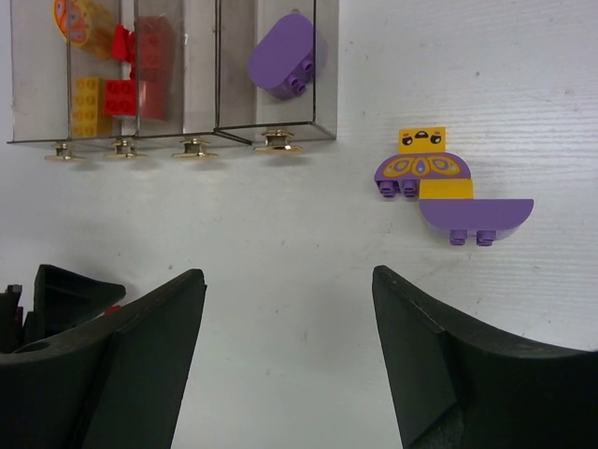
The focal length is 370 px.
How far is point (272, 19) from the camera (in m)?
0.325
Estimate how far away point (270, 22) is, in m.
0.326
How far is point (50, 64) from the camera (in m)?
0.396
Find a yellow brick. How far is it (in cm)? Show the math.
Location: (433, 189)
Endpoints: (420, 188), (473, 188)
Apparent span = 473 - 420 = 53 px
Physical span ≈ 3.1 cm
Depth = focal length * physical span / apparent span = 370 * 3.1 / 53 = 21.6 cm
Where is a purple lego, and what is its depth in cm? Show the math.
Location: (281, 61)
Endpoints: (266, 90), (310, 22)
Apparent span = sqrt((310 - 266)^2 + (90 - 22)^2) = 81 px
Physical span ≈ 6.1 cm
Depth = focal length * physical span / apparent span = 370 * 6.1 / 81 = 27.9 cm
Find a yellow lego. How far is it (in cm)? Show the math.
Location: (418, 139)
Endpoints: (399, 141), (445, 139)
Apparent span = sqrt((445 - 399)^2 + (141 - 139)^2) = 46 px
Physical span ≈ 3.0 cm
Depth = focal length * physical span / apparent span = 370 * 3.0 / 46 = 24.1 cm
